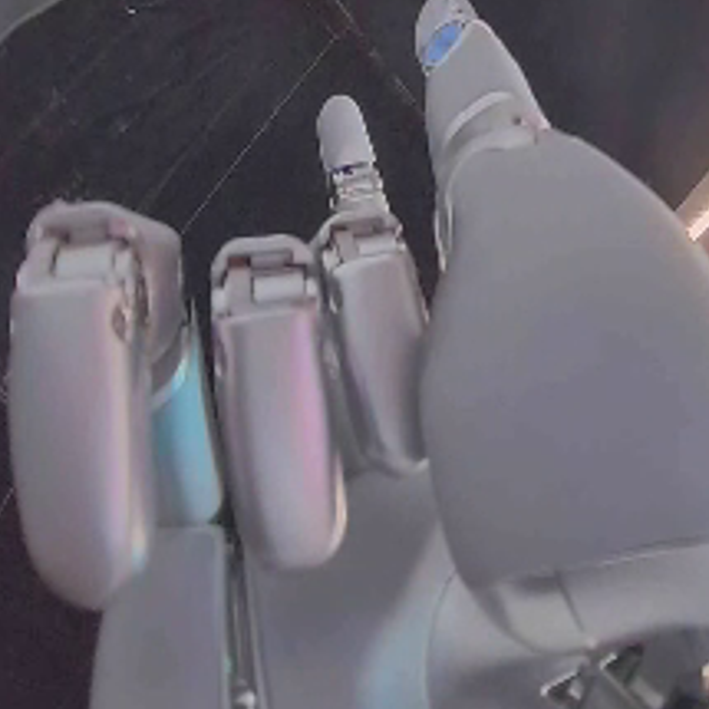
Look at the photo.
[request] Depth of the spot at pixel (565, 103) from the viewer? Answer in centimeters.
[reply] About 103.1cm
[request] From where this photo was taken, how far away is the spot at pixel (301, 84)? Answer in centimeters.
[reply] About 87.7cm
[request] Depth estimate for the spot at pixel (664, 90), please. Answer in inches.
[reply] About 36.9in
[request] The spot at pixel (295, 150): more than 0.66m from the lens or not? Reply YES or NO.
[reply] YES
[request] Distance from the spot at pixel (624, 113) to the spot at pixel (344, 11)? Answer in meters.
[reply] About 0.823m
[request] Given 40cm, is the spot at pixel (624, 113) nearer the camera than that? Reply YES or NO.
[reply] NO
